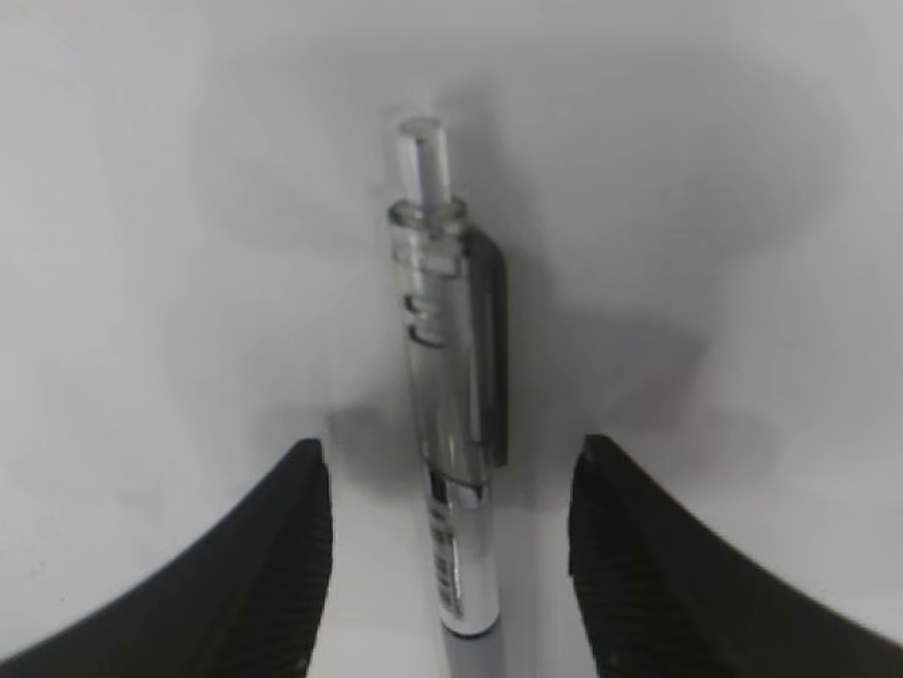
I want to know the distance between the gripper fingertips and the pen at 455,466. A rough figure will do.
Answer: approximately 0.01 m
